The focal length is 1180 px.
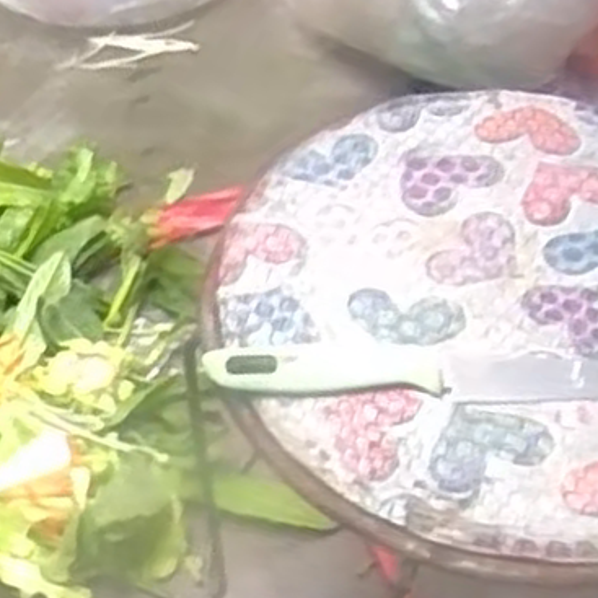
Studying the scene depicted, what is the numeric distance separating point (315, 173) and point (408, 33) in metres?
0.59

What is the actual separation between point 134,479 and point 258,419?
0.36 metres

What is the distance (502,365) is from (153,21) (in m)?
0.94

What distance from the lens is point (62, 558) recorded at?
86.0 cm

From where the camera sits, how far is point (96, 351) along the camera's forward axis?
39.40 inches

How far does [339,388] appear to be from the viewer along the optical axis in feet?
1.91

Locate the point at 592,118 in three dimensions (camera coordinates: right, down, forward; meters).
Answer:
(0.179, -0.111, 0.735)

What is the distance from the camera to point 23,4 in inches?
55.13

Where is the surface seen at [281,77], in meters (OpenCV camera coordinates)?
(-0.020, -0.252, 1.333)

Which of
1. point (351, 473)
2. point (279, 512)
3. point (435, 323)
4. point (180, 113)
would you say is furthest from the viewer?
point (180, 113)

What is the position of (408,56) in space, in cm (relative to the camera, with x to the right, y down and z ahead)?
(11.7, -26.0, 126.4)

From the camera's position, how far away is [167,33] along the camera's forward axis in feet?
4.58

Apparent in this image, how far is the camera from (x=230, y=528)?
0.91 meters

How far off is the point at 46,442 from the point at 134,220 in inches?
11.87

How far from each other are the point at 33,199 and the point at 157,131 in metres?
0.21

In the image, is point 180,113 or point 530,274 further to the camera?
point 180,113

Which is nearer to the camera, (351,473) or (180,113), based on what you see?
(351,473)

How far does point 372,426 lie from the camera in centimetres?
57.0

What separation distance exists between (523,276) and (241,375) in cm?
16.8

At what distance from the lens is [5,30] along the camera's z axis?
1374 millimetres

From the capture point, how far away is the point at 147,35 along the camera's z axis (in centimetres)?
139.4

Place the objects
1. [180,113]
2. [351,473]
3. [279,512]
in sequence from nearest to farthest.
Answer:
[351,473], [279,512], [180,113]

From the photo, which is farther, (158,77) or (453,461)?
(158,77)
